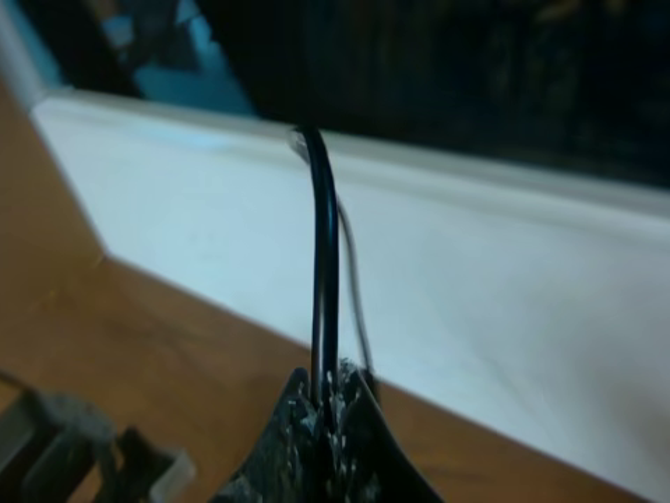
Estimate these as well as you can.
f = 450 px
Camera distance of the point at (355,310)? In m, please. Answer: 0.631 metres.
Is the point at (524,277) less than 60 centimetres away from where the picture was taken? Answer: Yes.
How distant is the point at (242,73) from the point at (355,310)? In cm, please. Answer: 36.3 centimetres.
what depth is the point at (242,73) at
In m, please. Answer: 0.618 metres.
